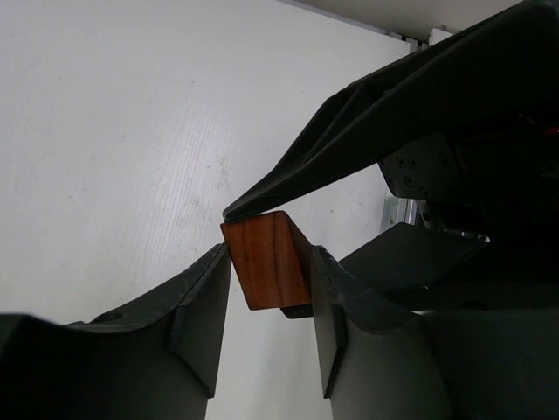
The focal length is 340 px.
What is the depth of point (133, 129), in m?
0.461
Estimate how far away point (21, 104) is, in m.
0.442
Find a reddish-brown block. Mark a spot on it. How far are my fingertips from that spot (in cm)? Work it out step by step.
Where the fingertips would meet: at (268, 252), depth: about 14.9 cm
Reddish-brown block: at (268, 248), depth: about 14.4 cm
Ahead = object depth - fingertip depth = 14.4 - 14.9 = -0.5 cm
Right of the fingertips: about 0.0 cm
Down from the fingertips: about -0.2 cm
Straight-line distance = sqrt(ahead^2 + right^2 + down^2) = sqrt((-0.5)^2 + 0.0^2 + (-0.2)^2) = 0.5 cm
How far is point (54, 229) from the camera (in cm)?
41.8
